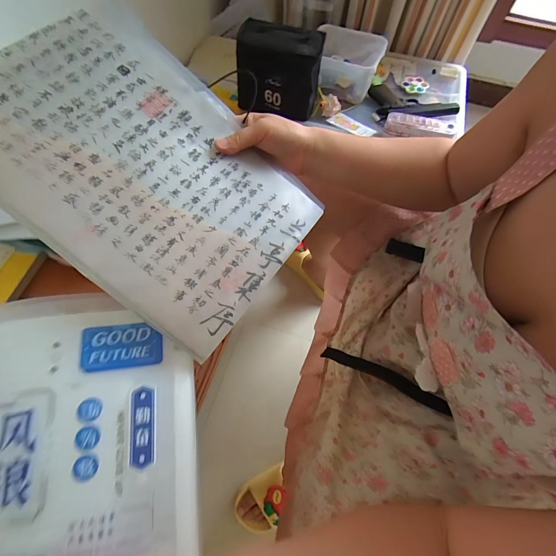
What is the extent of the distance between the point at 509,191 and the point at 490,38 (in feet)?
4.174

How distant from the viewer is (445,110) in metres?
0.835

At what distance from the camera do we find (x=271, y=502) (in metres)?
0.630

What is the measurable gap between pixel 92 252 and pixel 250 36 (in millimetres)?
661

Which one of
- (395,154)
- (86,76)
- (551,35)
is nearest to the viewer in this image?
(86,76)

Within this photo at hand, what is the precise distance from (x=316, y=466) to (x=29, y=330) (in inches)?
12.94

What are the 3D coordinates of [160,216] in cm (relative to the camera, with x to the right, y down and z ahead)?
(-11.9, -6.2, 31.4)

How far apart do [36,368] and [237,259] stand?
0.206m

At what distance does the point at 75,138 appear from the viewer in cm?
29.7

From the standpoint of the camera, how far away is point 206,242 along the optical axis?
1.057ft

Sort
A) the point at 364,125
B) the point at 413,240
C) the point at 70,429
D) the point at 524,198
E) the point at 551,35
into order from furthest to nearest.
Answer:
the point at 551,35, the point at 364,125, the point at 413,240, the point at 70,429, the point at 524,198

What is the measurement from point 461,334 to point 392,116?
696mm

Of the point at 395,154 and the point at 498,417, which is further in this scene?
the point at 395,154

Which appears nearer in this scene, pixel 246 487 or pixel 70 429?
pixel 70 429

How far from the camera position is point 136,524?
0.247 meters

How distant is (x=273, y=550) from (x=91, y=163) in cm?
37.6

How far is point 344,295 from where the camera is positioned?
2.013ft

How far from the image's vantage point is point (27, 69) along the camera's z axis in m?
0.288

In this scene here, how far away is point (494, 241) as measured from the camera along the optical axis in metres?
0.262

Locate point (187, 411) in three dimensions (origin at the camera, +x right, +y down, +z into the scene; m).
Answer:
(-0.083, 0.123, 0.288)

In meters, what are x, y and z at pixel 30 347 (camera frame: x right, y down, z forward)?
(-0.228, 0.064, 0.288)

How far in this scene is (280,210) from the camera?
0.355 metres

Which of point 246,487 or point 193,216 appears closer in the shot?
point 193,216
